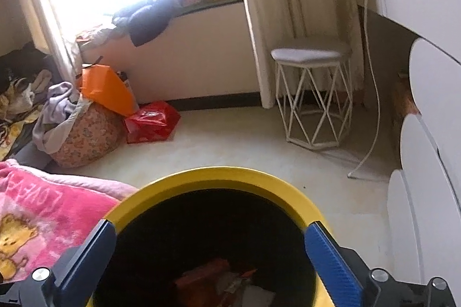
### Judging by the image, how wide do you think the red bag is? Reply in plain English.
Side to side, the width of the red bag is about 0.374 metres.

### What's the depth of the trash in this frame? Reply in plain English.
From the lens, the trash is about 0.326 metres away.

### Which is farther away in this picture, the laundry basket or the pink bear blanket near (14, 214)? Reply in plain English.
Of the laundry basket and the pink bear blanket, the camera is farther from the laundry basket.

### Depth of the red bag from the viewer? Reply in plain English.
The picture puts the red bag at a depth of 1.483 metres.

